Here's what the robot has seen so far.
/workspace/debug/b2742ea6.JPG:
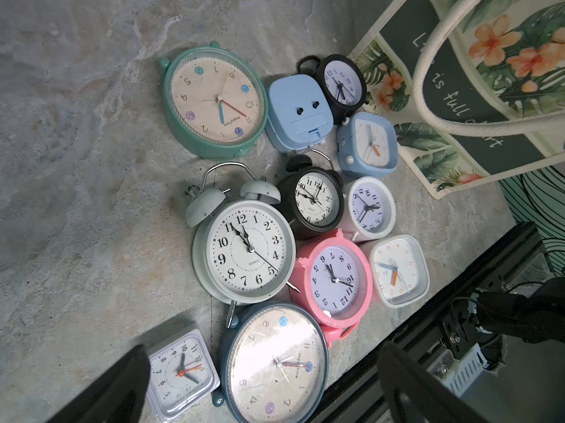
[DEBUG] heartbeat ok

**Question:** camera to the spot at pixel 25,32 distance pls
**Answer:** It's 23.7 cm away.

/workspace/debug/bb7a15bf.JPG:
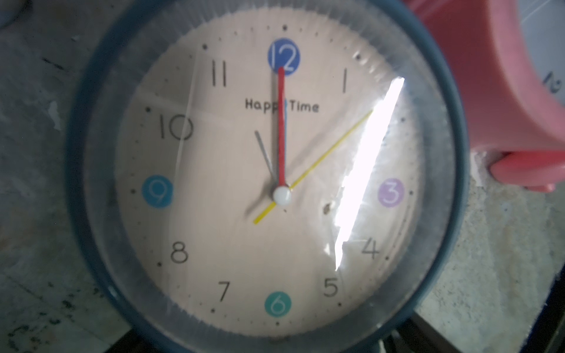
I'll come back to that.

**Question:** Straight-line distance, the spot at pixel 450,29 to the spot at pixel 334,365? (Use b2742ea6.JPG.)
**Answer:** Looks like 39.8 cm.

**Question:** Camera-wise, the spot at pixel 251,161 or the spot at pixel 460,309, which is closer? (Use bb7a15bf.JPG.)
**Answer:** It looks like the spot at pixel 251,161 is nearer.

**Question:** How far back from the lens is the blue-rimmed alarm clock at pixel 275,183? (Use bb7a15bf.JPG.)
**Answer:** The depth is 7.4 cm.

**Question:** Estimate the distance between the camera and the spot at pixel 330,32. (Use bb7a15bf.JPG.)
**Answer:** That's 6.8 cm.

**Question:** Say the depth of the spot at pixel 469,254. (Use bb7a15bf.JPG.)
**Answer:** Around 11.8 cm.

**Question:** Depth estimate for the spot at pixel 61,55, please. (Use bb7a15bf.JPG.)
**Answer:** Roughly 8.4 cm from the viewpoint.

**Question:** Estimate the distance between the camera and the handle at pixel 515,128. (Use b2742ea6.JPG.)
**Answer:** It's 30.1 cm away.

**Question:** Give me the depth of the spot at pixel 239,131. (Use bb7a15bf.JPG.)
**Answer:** Looks like 7.1 cm.

